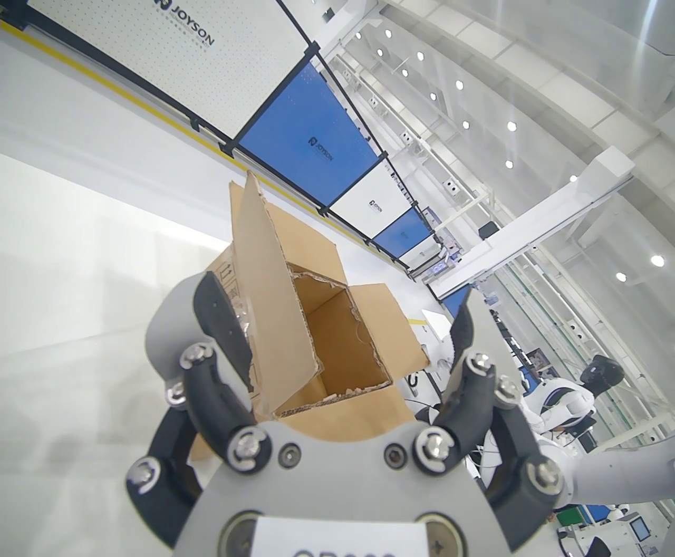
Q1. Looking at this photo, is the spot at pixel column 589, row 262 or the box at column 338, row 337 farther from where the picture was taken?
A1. The spot at pixel column 589, row 262

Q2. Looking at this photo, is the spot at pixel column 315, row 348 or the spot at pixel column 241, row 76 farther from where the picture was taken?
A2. The spot at pixel column 241, row 76

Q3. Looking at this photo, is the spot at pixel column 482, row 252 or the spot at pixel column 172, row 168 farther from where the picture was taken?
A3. The spot at pixel column 482, row 252

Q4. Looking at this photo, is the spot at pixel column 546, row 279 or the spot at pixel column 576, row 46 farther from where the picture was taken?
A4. The spot at pixel column 546, row 279

